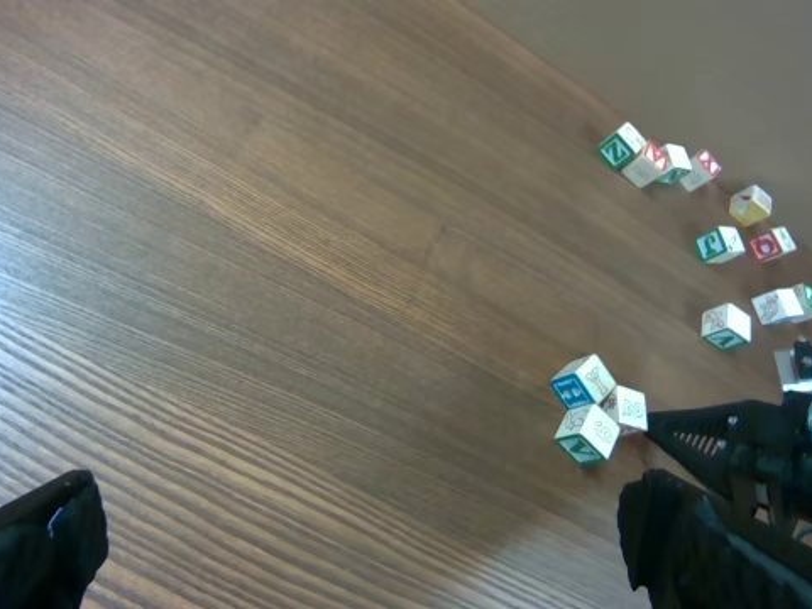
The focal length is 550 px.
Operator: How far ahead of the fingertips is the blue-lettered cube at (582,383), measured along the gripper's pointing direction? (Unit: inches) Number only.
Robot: 10.5
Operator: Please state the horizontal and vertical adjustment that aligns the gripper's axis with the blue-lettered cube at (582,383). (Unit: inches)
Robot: right by 6.1, down by 6.2
